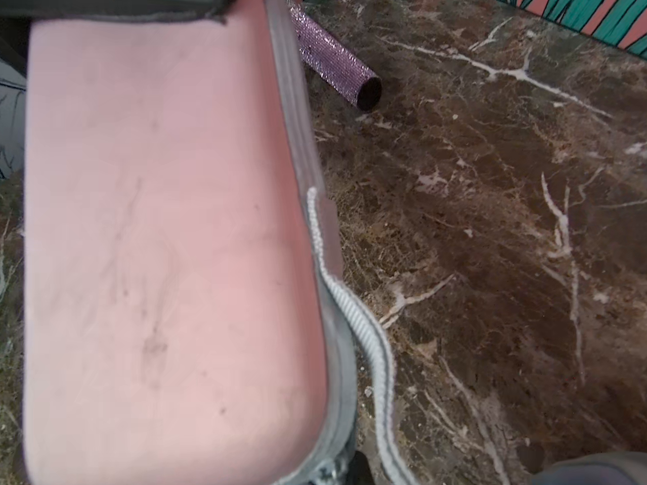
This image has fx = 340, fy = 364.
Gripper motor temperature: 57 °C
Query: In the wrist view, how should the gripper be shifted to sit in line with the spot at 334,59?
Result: 7 millimetres to the left, 121 millimetres up.
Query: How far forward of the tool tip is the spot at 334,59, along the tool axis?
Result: 376 millimetres.
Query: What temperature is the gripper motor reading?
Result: The gripper motor is reading 57 °C.
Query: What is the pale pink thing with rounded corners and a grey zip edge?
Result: A zippered case or pouch
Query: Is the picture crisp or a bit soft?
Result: A bit soft and blurry
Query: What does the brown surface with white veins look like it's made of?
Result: It looks like marble or a marble-patterned material.
